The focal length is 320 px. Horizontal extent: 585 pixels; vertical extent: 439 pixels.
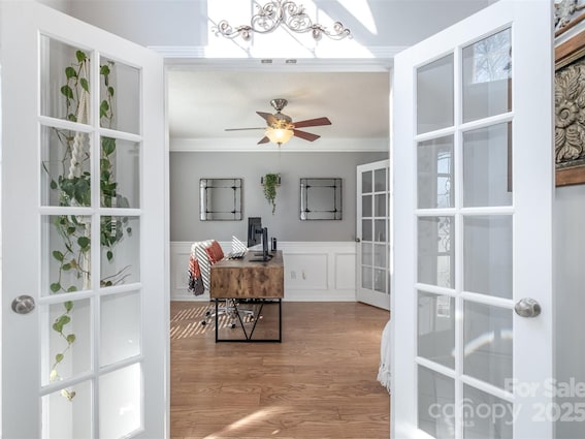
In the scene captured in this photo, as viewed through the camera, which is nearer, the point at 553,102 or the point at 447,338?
the point at 553,102

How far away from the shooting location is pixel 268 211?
5.03 metres

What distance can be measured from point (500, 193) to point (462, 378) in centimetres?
74

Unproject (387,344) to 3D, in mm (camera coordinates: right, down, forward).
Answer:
(676, 893, 2326)

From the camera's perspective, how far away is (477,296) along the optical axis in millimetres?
1265

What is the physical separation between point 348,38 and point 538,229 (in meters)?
1.18

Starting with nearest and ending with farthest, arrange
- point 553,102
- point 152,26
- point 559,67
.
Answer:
point 553,102 < point 559,67 < point 152,26

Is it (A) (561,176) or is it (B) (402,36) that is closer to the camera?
(A) (561,176)

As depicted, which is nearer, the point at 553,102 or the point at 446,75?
the point at 553,102

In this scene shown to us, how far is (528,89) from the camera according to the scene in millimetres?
1110

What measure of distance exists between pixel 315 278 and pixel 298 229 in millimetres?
791

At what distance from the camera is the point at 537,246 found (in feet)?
3.61

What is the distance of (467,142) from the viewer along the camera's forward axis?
132 centimetres

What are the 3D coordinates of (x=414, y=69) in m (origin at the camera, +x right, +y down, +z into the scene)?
(0.54, -0.67, 1.47)

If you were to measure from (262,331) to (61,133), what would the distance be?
9.28 ft

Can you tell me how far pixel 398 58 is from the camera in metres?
1.53

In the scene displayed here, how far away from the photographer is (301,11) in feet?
5.17

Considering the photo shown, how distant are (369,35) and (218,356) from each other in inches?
106

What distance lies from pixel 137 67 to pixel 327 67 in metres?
0.91

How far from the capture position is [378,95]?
3.36m

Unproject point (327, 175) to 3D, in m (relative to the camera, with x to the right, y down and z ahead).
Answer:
(0.55, -0.70, 5.08)

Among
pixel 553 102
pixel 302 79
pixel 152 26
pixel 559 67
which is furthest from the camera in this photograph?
pixel 302 79

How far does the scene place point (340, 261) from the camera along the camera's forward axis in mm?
5024
